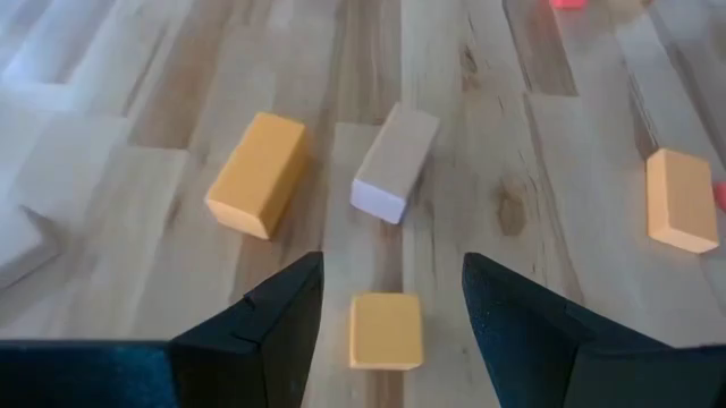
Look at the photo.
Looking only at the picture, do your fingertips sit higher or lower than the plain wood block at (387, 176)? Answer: Lower.
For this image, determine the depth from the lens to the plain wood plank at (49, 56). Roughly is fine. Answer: 25 cm.
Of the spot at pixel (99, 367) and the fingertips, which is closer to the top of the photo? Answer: The fingertips.
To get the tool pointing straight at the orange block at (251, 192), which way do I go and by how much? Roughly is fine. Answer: Left by 7 cm / up by 0 cm.
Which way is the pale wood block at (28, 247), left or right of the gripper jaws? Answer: Left.
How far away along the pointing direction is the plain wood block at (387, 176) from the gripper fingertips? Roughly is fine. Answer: 9 cm.
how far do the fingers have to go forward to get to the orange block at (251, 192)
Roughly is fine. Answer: 8 cm.
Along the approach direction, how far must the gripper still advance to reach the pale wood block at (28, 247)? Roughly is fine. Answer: 6 cm.
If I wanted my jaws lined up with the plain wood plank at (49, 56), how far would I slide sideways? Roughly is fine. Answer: Left by 23 cm.
